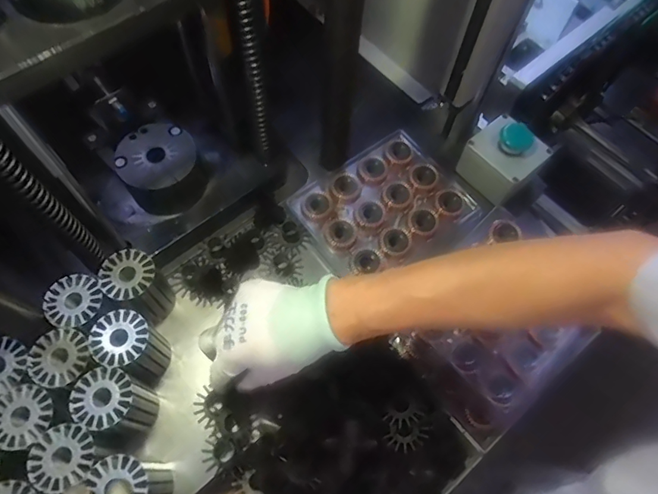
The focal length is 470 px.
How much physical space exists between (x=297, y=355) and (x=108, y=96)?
1.165 ft

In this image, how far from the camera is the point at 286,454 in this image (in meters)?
0.458

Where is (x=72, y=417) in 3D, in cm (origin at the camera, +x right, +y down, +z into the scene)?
(-21.8, 14.5, 40.0)

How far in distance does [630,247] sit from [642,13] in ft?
1.873

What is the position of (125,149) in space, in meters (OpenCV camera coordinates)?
(-0.218, -0.105, 0.506)

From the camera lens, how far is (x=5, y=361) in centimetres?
41.8

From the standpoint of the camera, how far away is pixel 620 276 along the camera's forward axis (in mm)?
302

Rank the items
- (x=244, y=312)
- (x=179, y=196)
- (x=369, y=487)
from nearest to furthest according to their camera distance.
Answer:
(x=244, y=312) → (x=369, y=487) → (x=179, y=196)

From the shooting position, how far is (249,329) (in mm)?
391

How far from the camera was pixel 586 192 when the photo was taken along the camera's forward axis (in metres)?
0.857

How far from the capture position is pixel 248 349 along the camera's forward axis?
38.6 cm

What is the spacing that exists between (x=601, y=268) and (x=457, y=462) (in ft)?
0.921

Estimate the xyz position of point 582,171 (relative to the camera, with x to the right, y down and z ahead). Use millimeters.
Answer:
(448, -134, 833)

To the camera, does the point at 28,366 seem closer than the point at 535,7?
Yes

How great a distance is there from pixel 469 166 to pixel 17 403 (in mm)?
526

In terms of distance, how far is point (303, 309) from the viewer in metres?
0.392

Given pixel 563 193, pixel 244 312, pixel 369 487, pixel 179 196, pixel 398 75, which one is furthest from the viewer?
pixel 563 193

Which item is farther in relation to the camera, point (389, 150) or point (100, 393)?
point (389, 150)

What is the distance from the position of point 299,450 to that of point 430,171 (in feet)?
1.142

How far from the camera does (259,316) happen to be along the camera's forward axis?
39.7 cm

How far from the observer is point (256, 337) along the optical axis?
386mm

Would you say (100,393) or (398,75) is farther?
(398,75)

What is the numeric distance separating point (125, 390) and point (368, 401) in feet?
0.758
